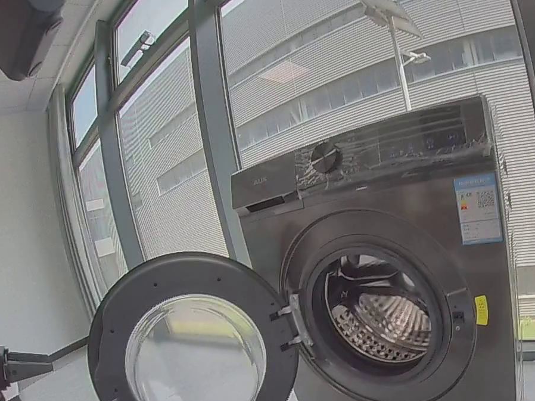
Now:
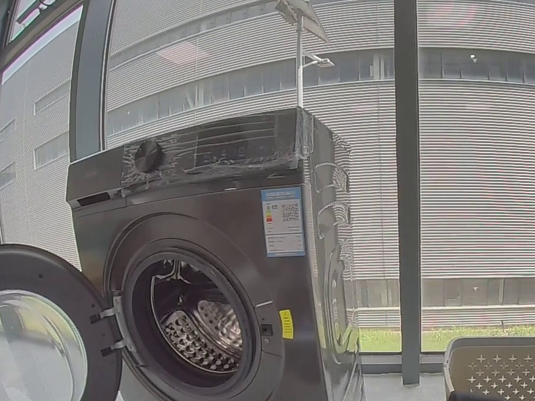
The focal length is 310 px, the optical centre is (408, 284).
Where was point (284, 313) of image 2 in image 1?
[479, 300]
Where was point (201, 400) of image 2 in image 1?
[380, 389]
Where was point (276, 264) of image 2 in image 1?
[470, 252]
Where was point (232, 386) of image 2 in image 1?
[416, 374]
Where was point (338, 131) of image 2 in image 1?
hidden
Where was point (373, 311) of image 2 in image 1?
[525, 297]
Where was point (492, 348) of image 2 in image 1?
out of view
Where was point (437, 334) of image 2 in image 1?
out of view
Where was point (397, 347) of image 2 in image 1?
out of view
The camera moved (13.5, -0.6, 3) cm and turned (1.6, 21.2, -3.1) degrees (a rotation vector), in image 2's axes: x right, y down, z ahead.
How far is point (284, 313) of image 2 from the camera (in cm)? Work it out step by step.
Match in image 1: (479, 300)
Lens distortion: too large to triangulate
Depth by eye: about 51.5 cm
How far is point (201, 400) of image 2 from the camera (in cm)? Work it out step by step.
Match in image 1: (380, 389)
Lens distortion: too large to triangulate
Depth by eye: about 58.5 cm
